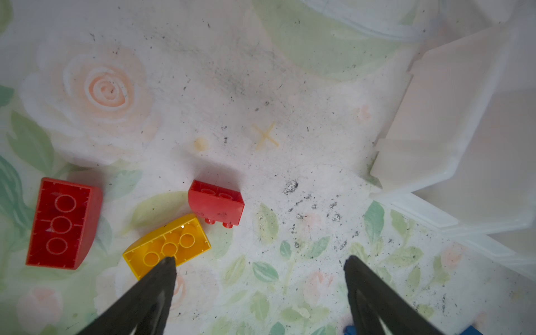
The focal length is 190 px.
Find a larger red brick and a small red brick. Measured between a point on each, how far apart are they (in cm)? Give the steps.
Larger red brick: at (64, 223), depth ≈ 14.3 cm
Small red brick: at (216, 203), depth ≈ 15.5 cm
Gap across the image ≈ 11.3 cm
Depth gap = 15.5 - 14.3 = 1.2 cm
Straight-line distance = √(gap across the image² + depth gap²) = √(11.3² + 1.2²) = 11.4 cm
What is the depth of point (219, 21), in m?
0.165
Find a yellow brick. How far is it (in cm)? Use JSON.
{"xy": [167, 246], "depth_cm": 16.2}
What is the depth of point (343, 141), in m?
0.209
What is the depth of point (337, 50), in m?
0.193
